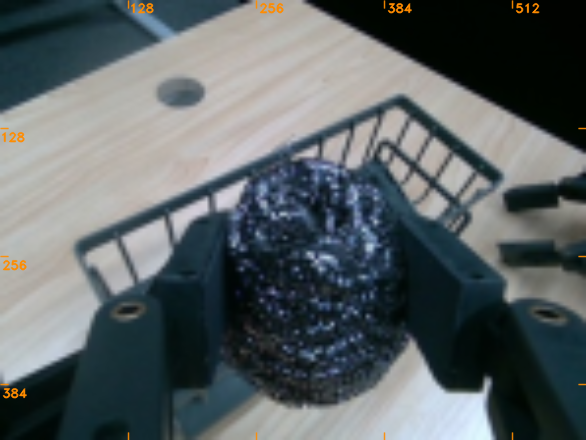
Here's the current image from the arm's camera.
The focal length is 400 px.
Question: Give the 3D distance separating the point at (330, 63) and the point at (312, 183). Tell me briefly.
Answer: 15.8 inches or so.

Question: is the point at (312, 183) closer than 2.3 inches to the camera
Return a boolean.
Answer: False

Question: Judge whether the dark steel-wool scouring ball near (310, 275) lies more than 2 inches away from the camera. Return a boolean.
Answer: True

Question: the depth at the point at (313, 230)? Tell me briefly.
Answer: The camera is 3.7 inches from the point at (313, 230).

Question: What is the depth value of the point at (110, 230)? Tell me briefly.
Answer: 7.4 inches or so.

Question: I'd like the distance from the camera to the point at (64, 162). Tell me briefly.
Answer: Roughly 13.1 inches.

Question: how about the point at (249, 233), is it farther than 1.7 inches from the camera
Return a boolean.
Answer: True

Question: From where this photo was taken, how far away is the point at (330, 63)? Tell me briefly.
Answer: Estimated at 18.2 inches.

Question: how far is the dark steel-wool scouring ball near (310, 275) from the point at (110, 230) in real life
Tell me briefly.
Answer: Approximately 5.4 inches.

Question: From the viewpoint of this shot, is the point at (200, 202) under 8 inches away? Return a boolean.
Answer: False

